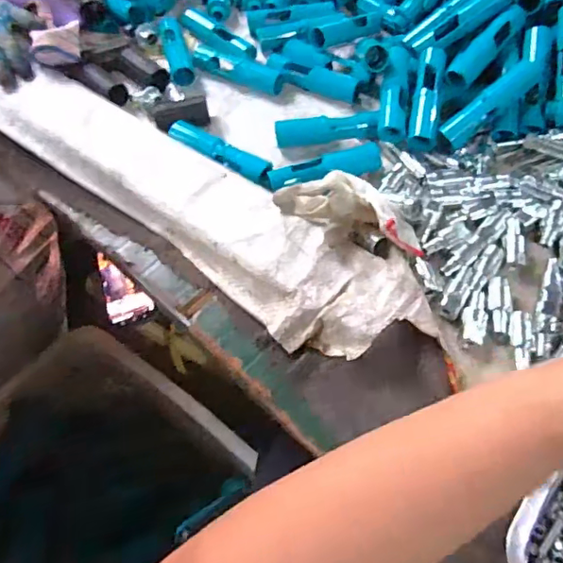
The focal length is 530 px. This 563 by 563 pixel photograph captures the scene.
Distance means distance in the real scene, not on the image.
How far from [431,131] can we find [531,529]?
0.374 metres

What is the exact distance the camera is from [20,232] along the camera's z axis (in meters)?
0.665

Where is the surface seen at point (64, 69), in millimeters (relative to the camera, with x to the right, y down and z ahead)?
(-262, -259, 632)

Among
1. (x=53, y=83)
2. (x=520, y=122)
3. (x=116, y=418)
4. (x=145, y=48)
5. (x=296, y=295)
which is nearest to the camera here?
(x=296, y=295)

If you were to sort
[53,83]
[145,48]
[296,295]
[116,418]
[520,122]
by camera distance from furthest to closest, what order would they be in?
[116,418]
[145,48]
[53,83]
[520,122]
[296,295]

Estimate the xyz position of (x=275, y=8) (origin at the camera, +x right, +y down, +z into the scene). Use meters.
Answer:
(-0.008, -0.375, 0.685)

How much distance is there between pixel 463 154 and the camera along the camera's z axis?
0.552 meters

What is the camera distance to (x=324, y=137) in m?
0.560

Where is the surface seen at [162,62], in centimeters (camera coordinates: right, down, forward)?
(-14.8, -27.2, 63.6)

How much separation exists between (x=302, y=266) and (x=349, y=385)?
10.6 cm

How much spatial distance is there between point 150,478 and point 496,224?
2.328 ft

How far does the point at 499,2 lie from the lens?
0.558m

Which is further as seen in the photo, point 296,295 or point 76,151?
point 76,151

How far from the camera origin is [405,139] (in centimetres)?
55.0

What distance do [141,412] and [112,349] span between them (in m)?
0.203

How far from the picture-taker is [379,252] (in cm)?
48.0

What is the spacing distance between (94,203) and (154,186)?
0.077 metres

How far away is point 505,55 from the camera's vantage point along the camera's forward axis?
55.3 centimetres

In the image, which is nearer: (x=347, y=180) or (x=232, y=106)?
(x=347, y=180)

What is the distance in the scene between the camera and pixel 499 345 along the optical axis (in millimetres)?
454

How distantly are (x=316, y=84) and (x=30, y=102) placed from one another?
1.075 ft

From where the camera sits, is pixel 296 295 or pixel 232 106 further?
pixel 232 106

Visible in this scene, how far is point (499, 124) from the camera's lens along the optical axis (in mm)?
548
